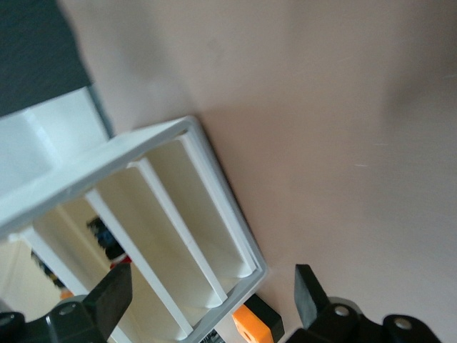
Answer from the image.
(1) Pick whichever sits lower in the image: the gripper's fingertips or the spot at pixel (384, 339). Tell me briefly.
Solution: In the image, the spot at pixel (384, 339) appears lower than the gripper's fingertips.
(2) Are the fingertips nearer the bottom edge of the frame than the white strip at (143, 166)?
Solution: Yes.
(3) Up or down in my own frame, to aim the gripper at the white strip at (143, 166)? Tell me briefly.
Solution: It's up.
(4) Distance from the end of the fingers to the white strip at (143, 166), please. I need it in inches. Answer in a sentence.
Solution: Right now, the white strip at (143, 166) is 8.0 in from the gripper tips.
